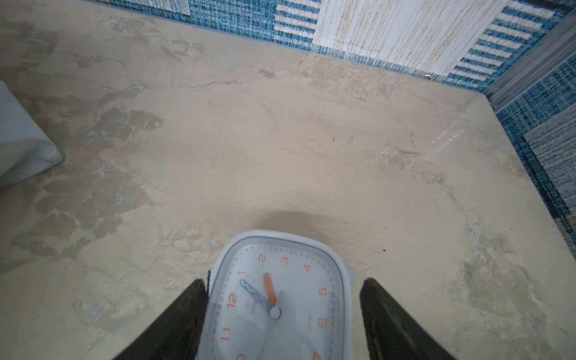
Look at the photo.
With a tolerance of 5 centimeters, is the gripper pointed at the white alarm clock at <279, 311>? yep
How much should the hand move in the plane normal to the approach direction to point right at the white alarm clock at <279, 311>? left: 0.004 meters, down: 0.038 meters
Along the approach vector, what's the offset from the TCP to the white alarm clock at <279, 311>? 0.015 meters
